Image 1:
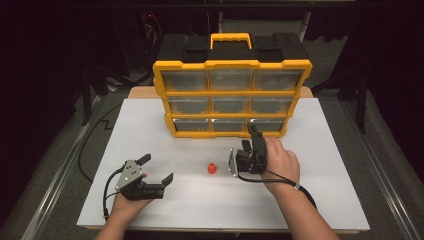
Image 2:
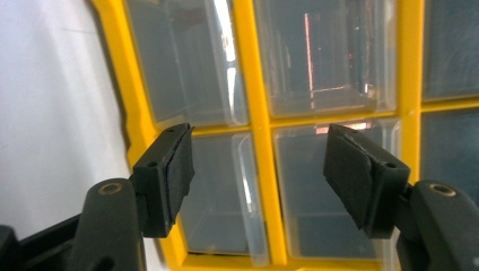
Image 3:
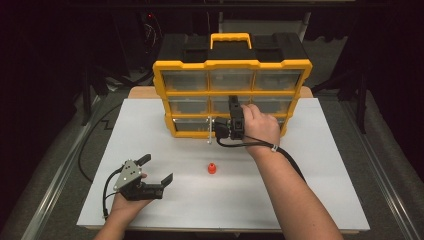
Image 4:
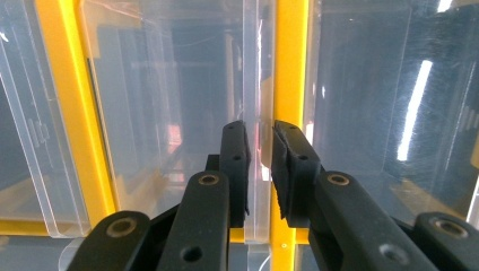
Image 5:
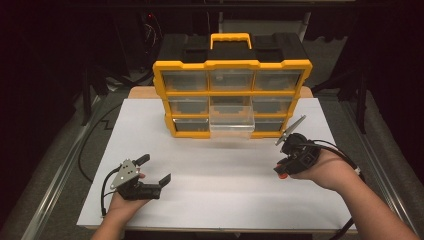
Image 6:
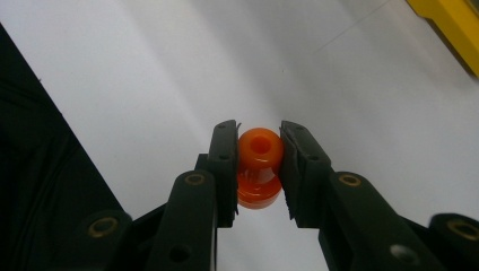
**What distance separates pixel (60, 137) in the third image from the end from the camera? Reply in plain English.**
113 millimetres from the camera.

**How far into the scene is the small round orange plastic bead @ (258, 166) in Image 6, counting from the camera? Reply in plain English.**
The small round orange plastic bead @ (258, 166) in Image 6 sits about 96 millimetres away.

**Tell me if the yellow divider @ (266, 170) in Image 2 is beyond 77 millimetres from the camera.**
Yep

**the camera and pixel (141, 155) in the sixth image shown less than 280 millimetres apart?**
Yep

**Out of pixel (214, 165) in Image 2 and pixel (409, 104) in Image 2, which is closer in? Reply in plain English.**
Pixel (409, 104) in Image 2, by the look of it.

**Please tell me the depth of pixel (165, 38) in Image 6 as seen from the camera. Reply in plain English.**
It's roughly 213 millimetres from the lens.

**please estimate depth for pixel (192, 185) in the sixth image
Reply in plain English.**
I'd say 71 millimetres.

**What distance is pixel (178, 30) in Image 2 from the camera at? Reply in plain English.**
About 171 millimetres.

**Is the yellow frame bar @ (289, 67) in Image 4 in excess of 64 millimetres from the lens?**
Yep

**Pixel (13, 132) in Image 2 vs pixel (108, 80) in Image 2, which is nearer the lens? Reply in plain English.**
Should be pixel (13, 132) in Image 2.

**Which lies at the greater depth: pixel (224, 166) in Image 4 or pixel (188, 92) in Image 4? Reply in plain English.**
Pixel (188, 92) in Image 4 is deeper.

